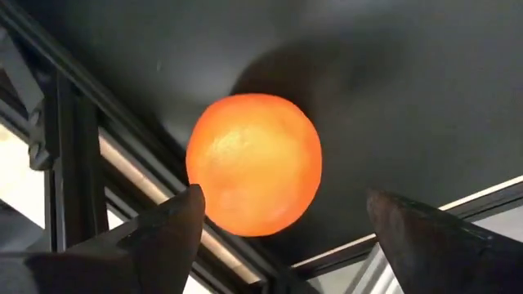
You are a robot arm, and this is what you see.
How wide does the hand have to open to take the orange tomato at 255,164? Round it.
Answer:
3 in
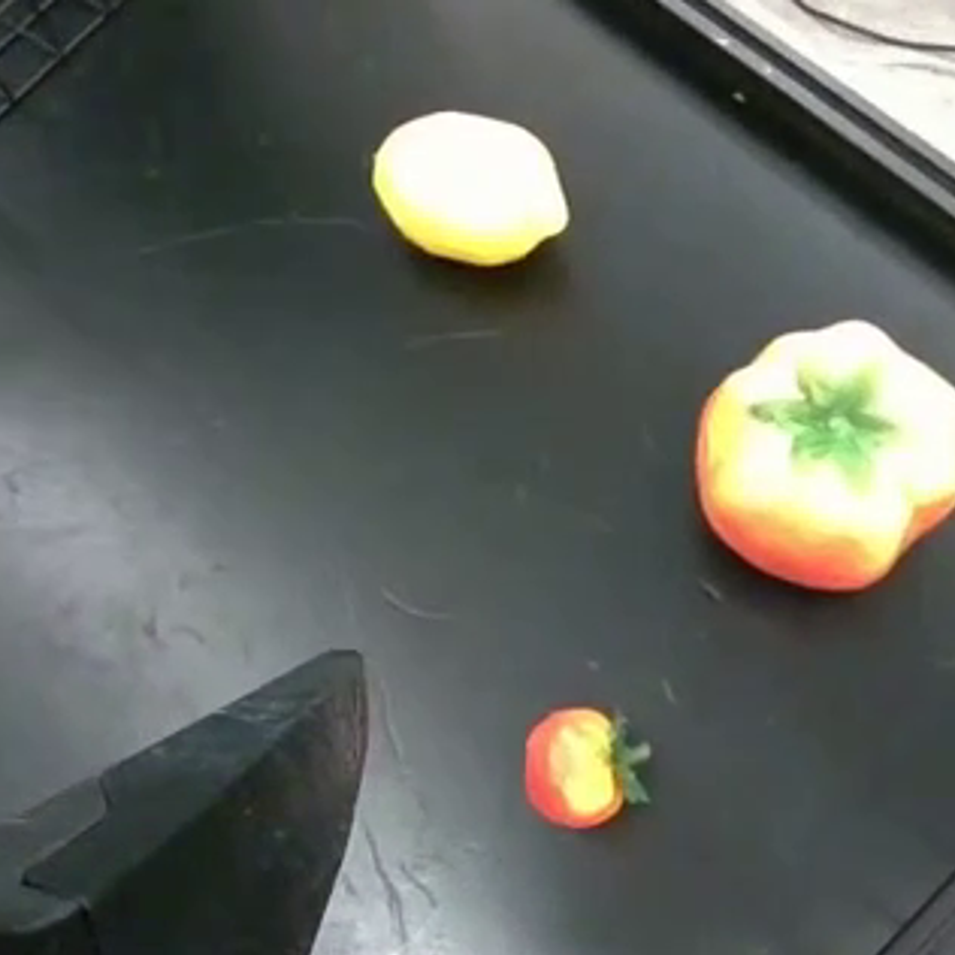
How wide does the hand have to open to take the lemon at 469,185? Round it.
Answer:
3 in
